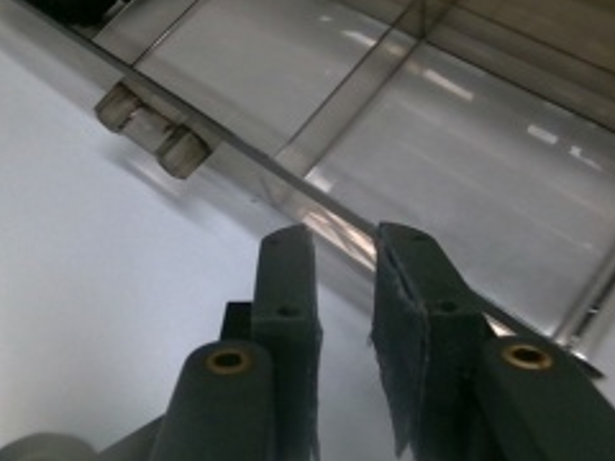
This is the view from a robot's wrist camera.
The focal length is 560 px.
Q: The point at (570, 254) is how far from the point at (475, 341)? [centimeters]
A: 7.3 cm
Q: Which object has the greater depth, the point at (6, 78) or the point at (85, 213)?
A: The point at (6, 78)
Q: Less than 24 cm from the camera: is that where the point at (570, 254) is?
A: Yes
